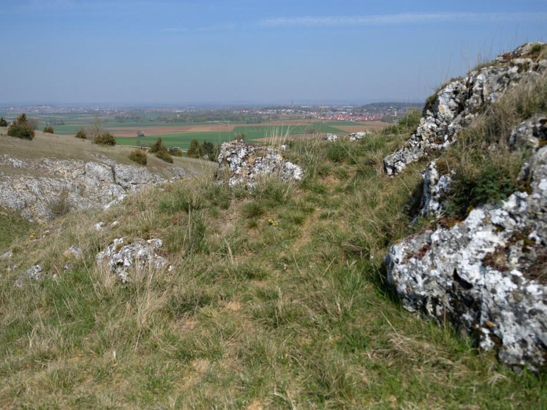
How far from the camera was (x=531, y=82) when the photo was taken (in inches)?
176

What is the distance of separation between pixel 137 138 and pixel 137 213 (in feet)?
226

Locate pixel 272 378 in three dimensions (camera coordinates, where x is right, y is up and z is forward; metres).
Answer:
(-0.01, -1.50, 3.25)

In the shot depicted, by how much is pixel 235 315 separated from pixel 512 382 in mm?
2666

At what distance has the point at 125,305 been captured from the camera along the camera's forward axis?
473 cm

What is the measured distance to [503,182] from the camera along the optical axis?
3.37 m

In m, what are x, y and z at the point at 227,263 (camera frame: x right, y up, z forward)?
(-0.65, -0.82, 5.30)

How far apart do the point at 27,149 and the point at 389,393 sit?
151ft

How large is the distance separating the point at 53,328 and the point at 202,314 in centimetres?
190

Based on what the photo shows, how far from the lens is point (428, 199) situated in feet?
14.0

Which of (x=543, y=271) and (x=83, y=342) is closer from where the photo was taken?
(x=543, y=271)

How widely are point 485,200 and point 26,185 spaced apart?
3662 centimetres

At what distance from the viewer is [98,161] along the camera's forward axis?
137 feet

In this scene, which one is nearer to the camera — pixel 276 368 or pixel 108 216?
pixel 276 368

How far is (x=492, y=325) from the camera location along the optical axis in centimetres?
291

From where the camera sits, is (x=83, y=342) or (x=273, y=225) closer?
(x=83, y=342)

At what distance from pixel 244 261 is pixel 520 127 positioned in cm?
366

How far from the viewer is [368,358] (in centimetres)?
323

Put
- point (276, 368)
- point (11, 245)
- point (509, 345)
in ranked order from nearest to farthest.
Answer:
1. point (509, 345)
2. point (276, 368)
3. point (11, 245)

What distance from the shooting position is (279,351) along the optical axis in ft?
11.5

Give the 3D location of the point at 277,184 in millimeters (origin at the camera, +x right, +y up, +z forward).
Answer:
(73, 387, 7058)

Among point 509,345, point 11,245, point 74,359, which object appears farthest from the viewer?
point 11,245

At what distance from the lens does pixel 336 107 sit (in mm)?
14449
